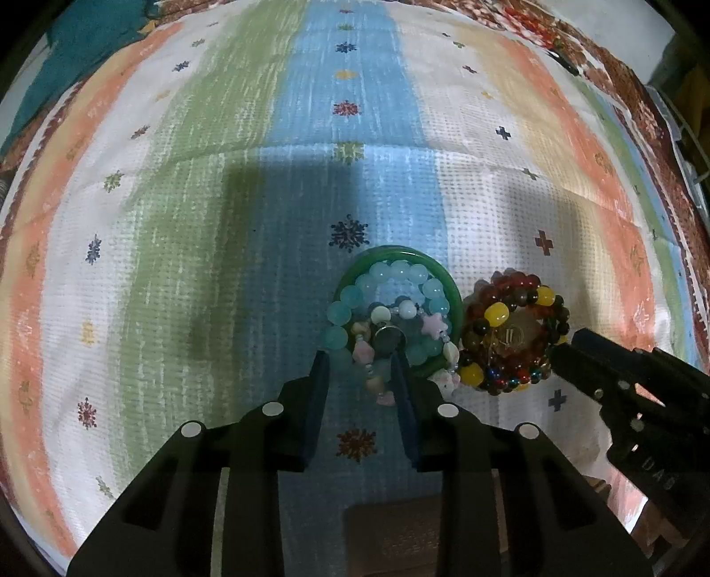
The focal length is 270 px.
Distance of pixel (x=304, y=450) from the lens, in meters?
0.07 meters, roughly.
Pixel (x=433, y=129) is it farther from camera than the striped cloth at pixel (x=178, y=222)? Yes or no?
yes
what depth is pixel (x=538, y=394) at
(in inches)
Maybe 6 inches.
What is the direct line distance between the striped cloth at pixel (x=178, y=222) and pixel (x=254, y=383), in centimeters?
Around 11 centimeters.
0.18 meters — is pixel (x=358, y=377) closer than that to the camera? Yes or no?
yes
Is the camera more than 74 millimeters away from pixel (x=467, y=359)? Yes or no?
yes
